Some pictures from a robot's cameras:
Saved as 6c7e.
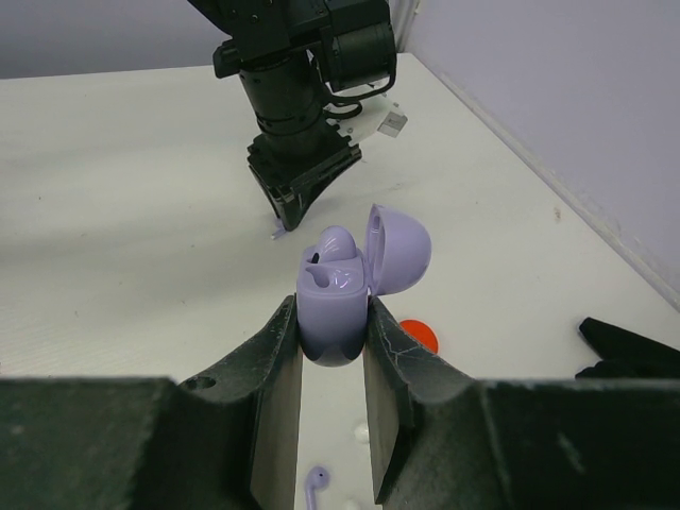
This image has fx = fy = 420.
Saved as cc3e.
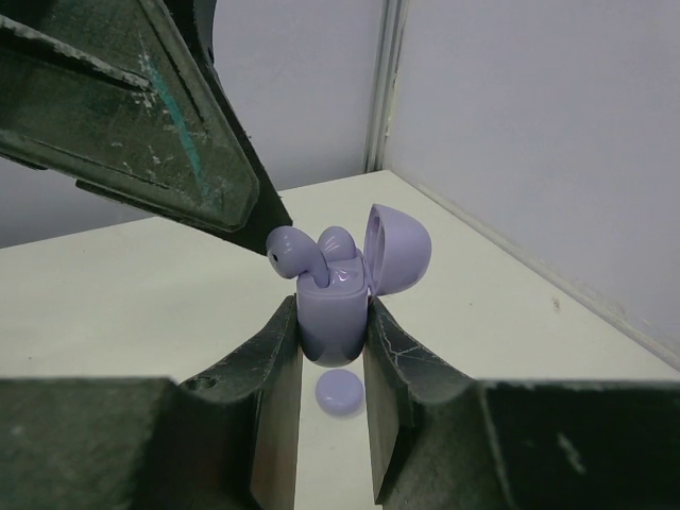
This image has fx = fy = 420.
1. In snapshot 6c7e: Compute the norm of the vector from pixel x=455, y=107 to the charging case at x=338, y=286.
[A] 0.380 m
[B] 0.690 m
[B]
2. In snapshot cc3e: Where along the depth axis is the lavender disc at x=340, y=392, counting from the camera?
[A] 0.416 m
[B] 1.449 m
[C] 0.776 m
[A]
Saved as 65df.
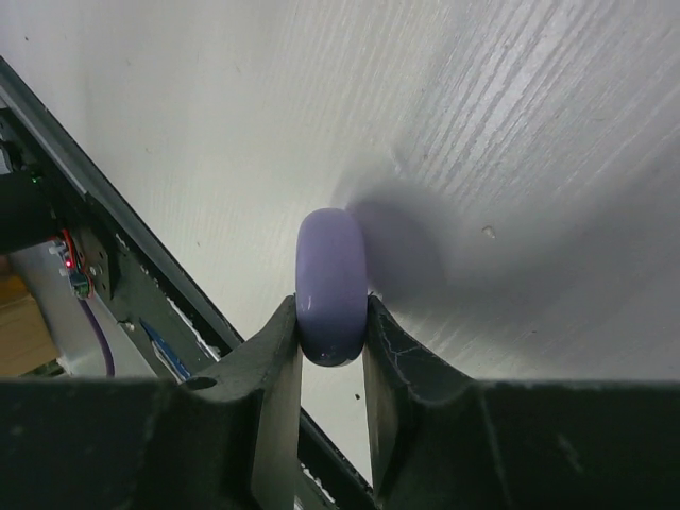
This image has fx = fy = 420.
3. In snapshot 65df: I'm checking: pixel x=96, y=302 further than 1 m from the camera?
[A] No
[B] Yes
[A]
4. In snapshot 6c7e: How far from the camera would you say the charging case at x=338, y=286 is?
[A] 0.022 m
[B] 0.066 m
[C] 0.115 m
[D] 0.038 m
[C]
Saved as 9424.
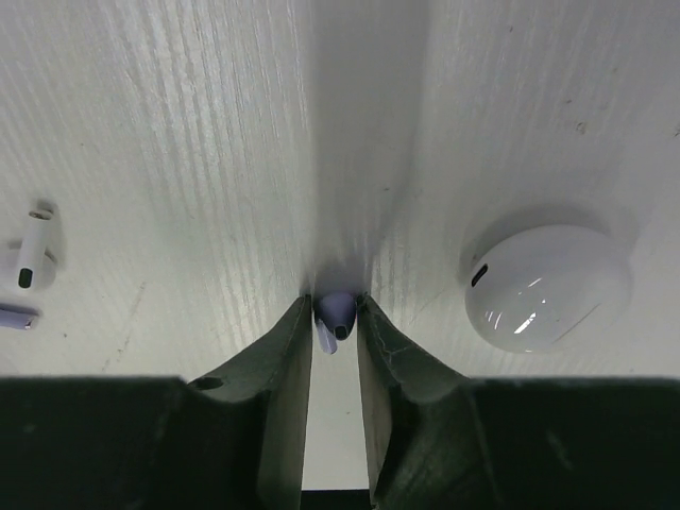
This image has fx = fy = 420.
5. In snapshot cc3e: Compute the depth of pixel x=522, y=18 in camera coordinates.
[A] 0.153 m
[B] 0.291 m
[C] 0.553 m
[C]
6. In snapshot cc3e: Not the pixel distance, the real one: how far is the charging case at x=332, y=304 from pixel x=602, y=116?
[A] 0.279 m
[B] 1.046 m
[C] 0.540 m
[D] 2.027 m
[C]
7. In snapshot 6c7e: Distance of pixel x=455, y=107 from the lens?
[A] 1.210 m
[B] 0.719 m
[B]
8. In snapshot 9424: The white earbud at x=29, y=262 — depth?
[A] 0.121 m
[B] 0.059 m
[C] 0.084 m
[A]
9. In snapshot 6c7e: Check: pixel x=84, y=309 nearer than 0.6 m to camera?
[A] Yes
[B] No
[A]
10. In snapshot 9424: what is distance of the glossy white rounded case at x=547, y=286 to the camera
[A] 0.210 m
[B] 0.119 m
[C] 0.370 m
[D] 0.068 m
[B]
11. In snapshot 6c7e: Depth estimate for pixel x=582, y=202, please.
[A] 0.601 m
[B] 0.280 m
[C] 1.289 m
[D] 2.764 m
[A]
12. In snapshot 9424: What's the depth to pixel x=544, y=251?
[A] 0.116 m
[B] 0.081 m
[A]
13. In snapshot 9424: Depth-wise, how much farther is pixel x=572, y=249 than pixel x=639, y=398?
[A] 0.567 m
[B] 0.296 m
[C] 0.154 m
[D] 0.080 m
[D]
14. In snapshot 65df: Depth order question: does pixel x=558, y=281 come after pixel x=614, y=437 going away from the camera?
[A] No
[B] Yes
[B]
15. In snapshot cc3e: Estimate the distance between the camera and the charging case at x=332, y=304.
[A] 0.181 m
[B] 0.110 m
[B]
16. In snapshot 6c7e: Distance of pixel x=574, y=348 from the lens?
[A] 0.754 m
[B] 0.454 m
[B]
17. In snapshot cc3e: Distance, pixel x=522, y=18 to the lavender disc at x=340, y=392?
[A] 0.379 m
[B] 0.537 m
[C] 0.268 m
[B]
